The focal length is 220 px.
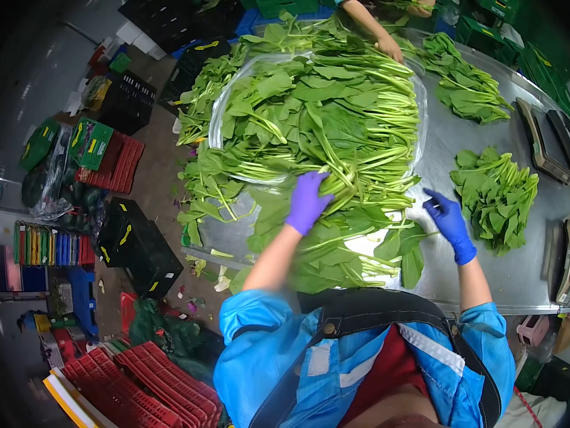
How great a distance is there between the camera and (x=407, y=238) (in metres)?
0.504

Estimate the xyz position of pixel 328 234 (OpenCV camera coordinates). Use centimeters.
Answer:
(10.6, 4.9, 53.2)

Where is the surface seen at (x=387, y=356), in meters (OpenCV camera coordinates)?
(0.120, 0.163, 0.195)

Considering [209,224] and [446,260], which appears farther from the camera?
[209,224]

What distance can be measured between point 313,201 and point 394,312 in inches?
10.46

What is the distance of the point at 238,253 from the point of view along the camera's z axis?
64.3cm

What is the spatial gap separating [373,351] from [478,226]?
1.684ft

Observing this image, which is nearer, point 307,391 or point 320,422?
point 320,422

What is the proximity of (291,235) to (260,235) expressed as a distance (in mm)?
208

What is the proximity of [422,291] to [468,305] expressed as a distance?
0.606 feet

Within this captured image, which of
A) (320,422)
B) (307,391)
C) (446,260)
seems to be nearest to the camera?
(320,422)

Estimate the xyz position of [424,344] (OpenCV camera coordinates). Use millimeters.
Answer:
(154, 140, 173)

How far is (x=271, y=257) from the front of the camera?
0.411 metres

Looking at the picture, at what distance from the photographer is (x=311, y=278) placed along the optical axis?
1.700 ft

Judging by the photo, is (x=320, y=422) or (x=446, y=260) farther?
(x=446, y=260)

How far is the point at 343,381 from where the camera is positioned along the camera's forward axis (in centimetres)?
15.7

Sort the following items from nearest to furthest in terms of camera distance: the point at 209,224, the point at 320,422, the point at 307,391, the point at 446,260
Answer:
1. the point at 320,422
2. the point at 307,391
3. the point at 446,260
4. the point at 209,224

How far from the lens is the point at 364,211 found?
20.47 inches

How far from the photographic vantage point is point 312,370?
0.183 m

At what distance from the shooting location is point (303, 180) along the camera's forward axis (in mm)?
460

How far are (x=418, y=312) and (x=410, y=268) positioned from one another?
289 mm

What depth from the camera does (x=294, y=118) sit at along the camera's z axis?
49.8 cm

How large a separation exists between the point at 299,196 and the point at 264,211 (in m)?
0.159
